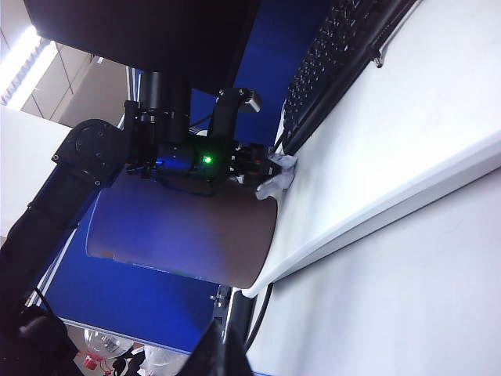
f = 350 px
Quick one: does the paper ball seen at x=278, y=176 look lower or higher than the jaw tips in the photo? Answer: higher
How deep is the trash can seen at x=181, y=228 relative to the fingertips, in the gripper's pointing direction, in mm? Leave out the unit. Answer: 341
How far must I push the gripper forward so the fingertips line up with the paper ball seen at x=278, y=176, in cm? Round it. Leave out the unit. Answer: 39
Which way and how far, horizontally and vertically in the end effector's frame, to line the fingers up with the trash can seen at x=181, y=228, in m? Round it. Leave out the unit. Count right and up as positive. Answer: [-0.10, -0.24]
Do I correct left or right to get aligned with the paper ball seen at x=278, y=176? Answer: right
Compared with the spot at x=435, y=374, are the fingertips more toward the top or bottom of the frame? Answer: top
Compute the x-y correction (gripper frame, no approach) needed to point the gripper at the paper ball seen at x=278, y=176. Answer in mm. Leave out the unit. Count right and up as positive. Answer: [35, -180]
